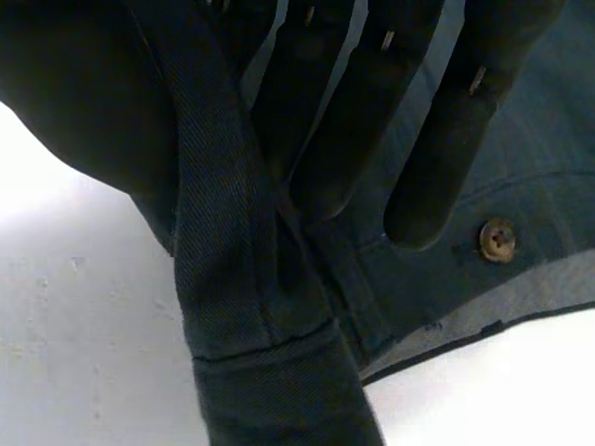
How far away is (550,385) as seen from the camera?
0.279 m

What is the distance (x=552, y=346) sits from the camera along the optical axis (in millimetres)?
280

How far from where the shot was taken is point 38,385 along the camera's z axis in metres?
0.244

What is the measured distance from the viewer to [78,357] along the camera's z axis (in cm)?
24.9

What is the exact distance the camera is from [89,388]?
24.8 centimetres

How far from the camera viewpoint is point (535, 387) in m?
0.278

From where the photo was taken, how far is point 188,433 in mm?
253

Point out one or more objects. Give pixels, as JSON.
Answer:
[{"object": "waistband", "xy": [233, 289]}, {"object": "brown button", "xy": [498, 240]}]

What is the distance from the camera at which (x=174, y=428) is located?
0.252 m
